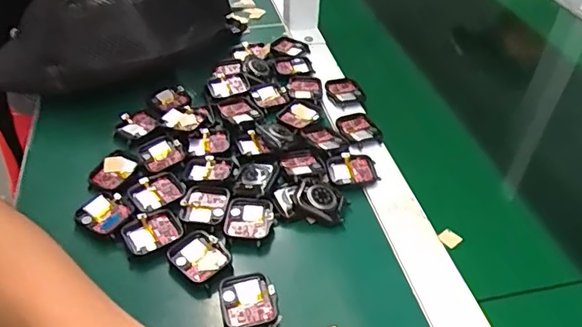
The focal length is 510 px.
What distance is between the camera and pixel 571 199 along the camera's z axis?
1161 millimetres

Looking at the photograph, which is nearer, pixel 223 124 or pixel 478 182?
pixel 223 124

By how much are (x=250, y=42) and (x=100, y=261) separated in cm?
34.2

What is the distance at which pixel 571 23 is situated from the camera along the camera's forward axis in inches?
30.59

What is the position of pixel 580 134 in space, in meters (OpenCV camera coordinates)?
(0.635, -0.063, 1.113)

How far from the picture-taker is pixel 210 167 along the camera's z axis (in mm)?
460

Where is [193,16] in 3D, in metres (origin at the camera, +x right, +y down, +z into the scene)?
(-0.128, -0.192, 0.661)

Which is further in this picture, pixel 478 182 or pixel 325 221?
pixel 478 182

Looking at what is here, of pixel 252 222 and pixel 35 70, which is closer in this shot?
pixel 252 222

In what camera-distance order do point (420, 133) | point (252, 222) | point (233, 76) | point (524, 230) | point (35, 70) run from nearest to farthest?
point (252, 222)
point (35, 70)
point (233, 76)
point (420, 133)
point (524, 230)

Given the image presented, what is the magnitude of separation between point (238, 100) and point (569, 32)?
1.865 ft

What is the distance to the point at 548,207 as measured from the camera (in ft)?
3.866

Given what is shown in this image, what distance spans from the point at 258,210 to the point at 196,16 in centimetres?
34.8

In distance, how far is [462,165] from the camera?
1100 mm

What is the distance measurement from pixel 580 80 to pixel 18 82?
1032mm

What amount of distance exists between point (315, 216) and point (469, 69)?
1.216 metres

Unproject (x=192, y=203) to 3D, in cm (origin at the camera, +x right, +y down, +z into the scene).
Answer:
(-8.3, 3.4, 42.5)

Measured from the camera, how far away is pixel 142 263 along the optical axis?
1.280ft

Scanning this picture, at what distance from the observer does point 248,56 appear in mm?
605

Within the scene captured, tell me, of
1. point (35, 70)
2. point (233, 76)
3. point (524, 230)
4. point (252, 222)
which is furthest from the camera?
point (524, 230)

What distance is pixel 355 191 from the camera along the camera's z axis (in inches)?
17.55

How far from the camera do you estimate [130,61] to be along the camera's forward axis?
1.693ft

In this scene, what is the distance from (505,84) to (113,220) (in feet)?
4.182
